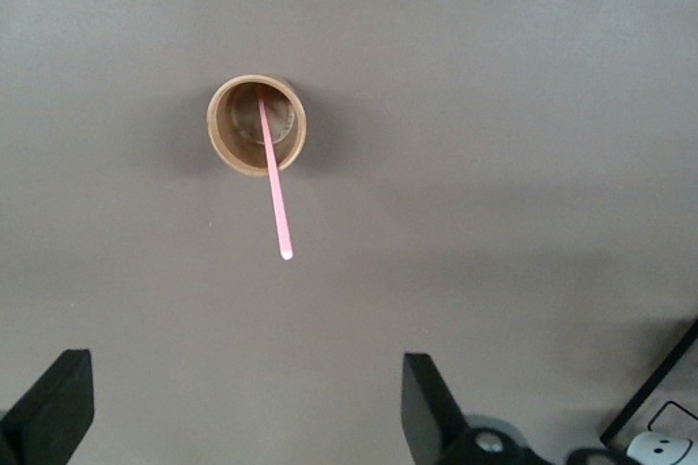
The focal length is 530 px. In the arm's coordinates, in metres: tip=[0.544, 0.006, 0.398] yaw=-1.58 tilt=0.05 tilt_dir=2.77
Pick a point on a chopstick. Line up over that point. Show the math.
Chopstick: pixel (275, 195)
Going straight down, the gripper lands at: (276, 198)
Gap right in the image ≈ -0.001 m
Gap up in the image ≈ 0.002 m
Image right, in the arm's axes = (cos(yaw), sin(yaw)) = (cos(-1.58), sin(-1.58)) = (-0.009, -1.000)
Image up, in the arm's axes = (-sin(yaw), cos(yaw)) = (1.000, -0.009)
Move = gap right × image right + gap up × image up = -0.001 × (-0.009, -1.000) + 0.002 × (1.000, -0.009) = (0.002, 0.001) m
Target = tip + move = (0.544, 0.006) + (0.002, 0.001) = (0.546, 0.007) m
Length of the move = √(0.002² + 0.001²) = 0.002 m
Lined up to begin with (within 0.02 m)? 0.002 < 0.02, so yes
